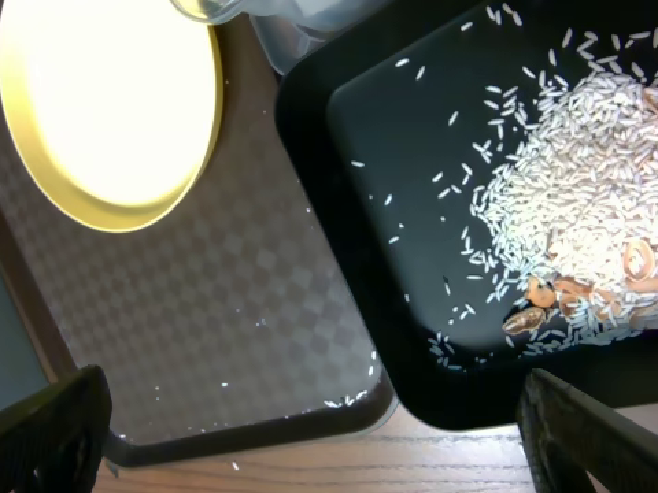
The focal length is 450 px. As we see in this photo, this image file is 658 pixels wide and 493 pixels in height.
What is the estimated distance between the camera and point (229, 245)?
11.14 inches

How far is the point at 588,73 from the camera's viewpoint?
0.633 feet

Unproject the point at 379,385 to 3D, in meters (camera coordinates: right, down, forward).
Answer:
(0.029, 0.083, 0.266)

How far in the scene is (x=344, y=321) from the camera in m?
0.265

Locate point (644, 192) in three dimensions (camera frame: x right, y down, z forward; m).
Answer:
(0.133, -0.023, 0.193)

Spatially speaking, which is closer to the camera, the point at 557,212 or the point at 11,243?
the point at 557,212

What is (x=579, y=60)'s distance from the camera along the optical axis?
7.61 inches

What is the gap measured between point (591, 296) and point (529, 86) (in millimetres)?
100

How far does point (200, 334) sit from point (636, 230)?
260 mm

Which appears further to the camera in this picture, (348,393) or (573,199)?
(348,393)

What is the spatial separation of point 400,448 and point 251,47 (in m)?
0.254

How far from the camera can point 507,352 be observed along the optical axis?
0.770 feet

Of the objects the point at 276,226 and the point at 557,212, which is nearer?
the point at 557,212

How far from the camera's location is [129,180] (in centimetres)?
30.0

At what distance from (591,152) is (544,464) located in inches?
6.24

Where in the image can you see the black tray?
(350, 271)

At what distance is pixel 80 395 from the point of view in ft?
0.264

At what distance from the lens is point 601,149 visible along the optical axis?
196 millimetres
